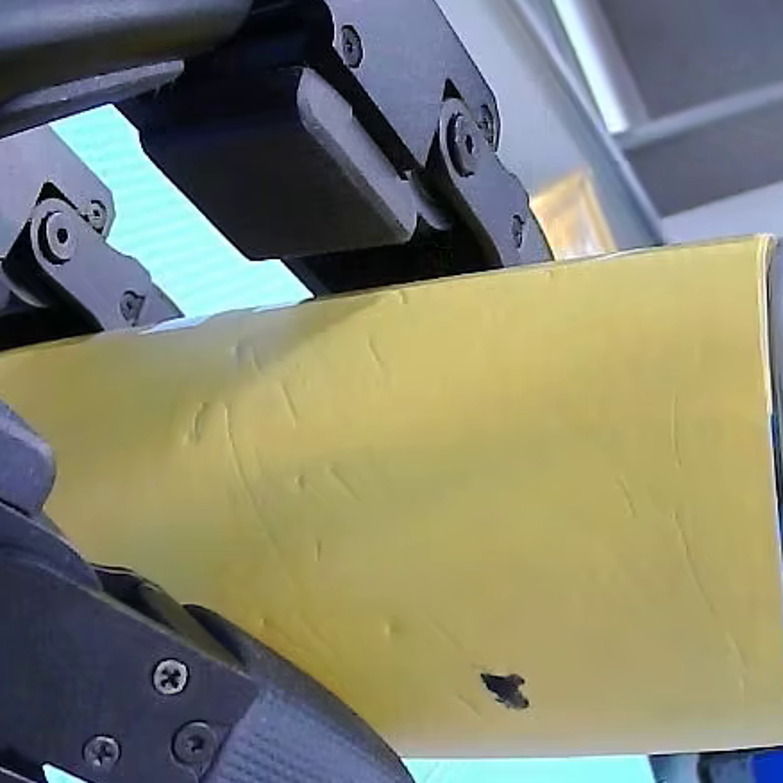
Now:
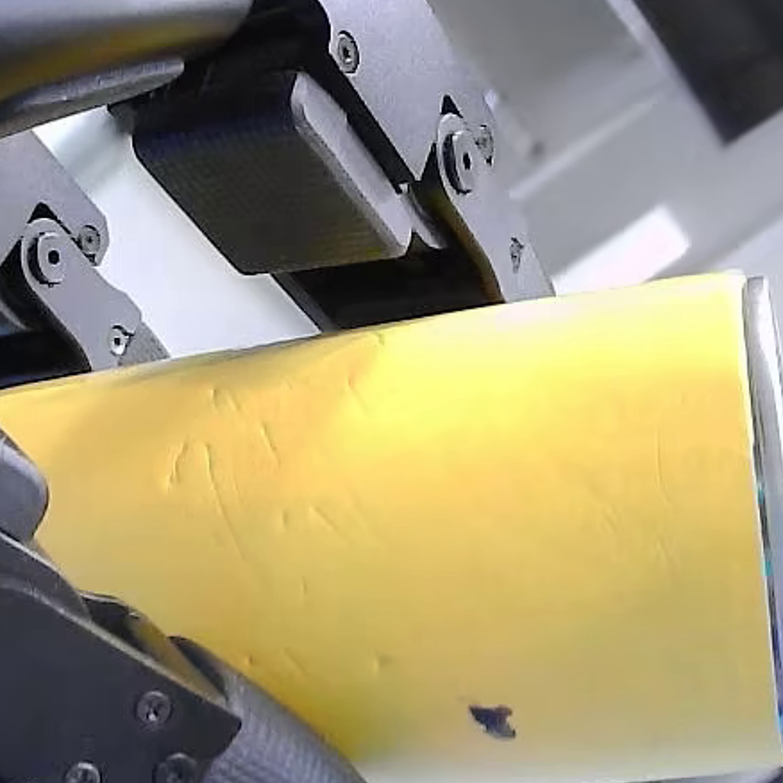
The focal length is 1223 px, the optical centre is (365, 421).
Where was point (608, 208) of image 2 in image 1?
out of view
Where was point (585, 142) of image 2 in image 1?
out of view
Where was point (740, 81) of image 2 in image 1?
out of view
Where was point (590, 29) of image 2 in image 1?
out of view
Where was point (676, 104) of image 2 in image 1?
out of view
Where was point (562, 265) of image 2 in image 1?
out of view
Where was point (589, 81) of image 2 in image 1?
out of view
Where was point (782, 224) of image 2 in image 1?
out of view
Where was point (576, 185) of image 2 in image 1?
out of view
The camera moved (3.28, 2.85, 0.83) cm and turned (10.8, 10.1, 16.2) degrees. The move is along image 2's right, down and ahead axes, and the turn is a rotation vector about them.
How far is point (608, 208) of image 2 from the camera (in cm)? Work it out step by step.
In image 1: out of view, so can't triangulate
Estimated depth ≈ 230.2 cm
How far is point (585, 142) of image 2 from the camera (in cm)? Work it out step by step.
In image 1: out of view, so can't triangulate
Estimated depth ≈ 227.5 cm
